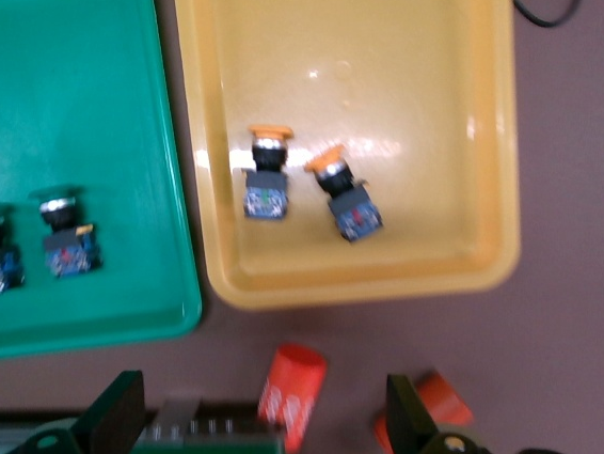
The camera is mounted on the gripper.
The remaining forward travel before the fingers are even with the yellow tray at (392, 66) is 8.4 in.
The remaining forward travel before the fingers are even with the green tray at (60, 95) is 8.8 in.
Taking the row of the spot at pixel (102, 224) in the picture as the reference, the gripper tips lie below it.
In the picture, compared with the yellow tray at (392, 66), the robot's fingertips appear lower.
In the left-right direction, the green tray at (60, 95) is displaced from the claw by 7.8 in left.
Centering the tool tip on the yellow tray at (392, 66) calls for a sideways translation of 3.8 in right.
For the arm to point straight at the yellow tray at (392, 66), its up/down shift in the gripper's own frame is 7.1 in up.
